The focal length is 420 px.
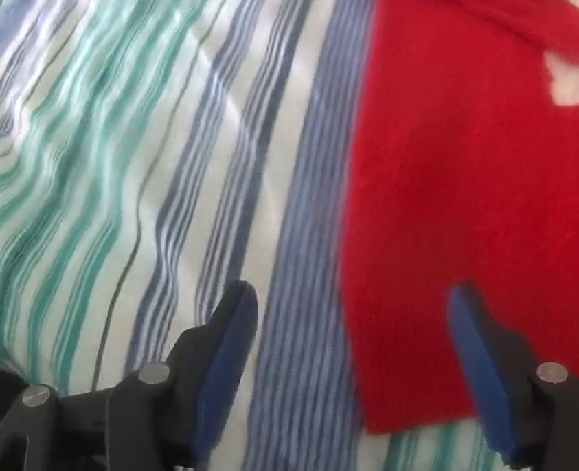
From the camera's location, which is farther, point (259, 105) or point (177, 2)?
point (177, 2)

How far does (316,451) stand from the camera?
169 mm

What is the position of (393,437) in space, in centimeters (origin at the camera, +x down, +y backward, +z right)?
(9.0, -16.8, 4.3)

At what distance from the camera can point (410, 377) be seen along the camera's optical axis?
0.174 metres

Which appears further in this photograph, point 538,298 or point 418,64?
point 418,64

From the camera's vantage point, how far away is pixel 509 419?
0.067 metres

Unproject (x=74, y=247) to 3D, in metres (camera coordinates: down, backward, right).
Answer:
(0.009, -0.202, -0.113)

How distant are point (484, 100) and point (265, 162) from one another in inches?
4.98

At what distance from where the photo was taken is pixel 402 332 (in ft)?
0.589

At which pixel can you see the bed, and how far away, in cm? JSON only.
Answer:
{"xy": [115, 56], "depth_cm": 24.1}

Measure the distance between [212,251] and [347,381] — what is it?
0.085 m

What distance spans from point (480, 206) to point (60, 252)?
216 mm

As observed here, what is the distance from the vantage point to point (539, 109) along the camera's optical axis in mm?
205

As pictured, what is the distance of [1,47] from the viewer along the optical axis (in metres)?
0.260

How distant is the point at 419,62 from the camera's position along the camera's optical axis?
222mm

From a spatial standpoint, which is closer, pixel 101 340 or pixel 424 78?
pixel 101 340

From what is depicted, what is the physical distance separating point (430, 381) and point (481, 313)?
0.288 ft

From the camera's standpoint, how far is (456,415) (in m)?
0.167
